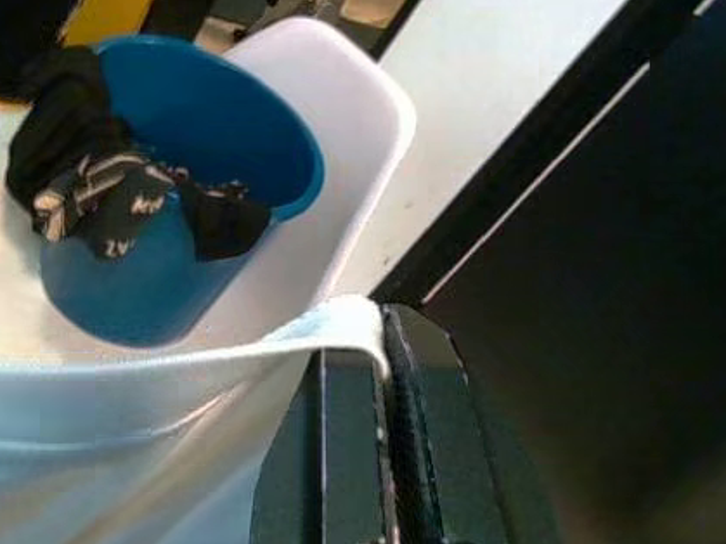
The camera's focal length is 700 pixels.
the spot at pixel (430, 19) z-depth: 1.12 metres
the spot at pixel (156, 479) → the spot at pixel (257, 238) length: 0.57 metres
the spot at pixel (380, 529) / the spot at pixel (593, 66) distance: 1.07 metres
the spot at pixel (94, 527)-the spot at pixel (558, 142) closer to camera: the spot at pixel (94, 527)
